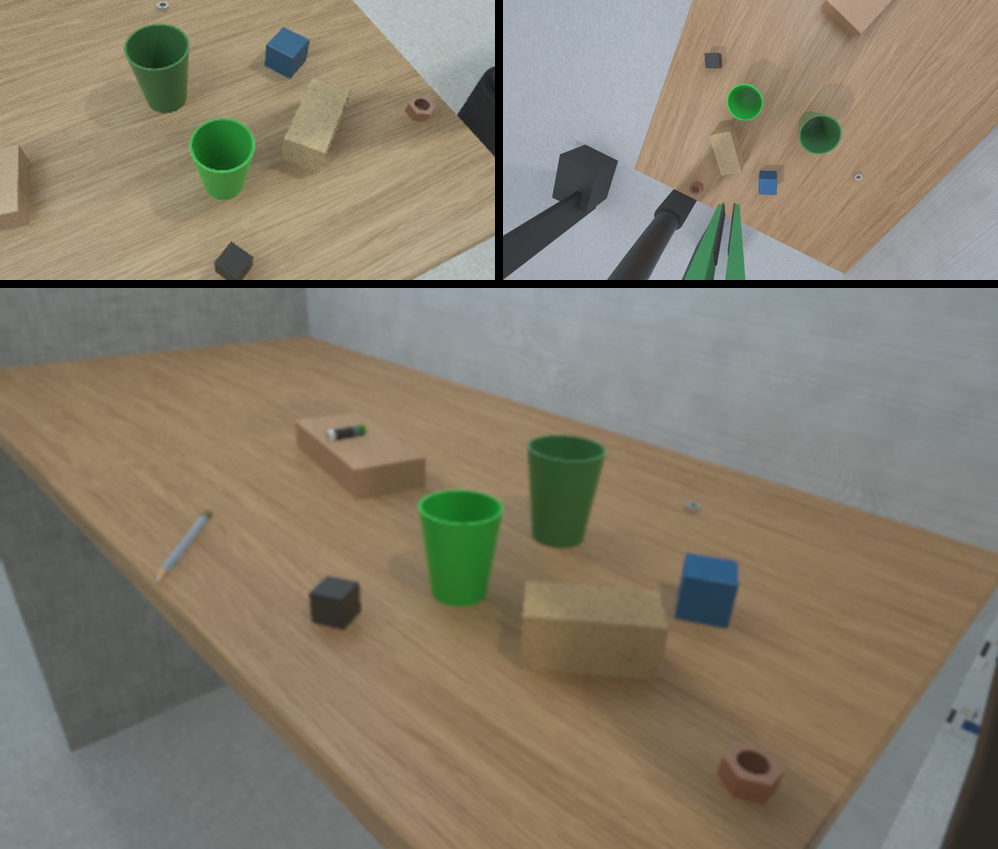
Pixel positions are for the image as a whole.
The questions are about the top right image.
distance camera the cube at [767, 182]
0.486m
Report the depth value at the nut at [695, 190].
0.558m
Say the depth of the box at [727, 151].
0.465m
From the cup at [744, 102], how far is the box at [727, 151]?
0.121m
Which is the more faraway one, the spot at [514, 170] or the block at [713, 60]?
The spot at [514, 170]
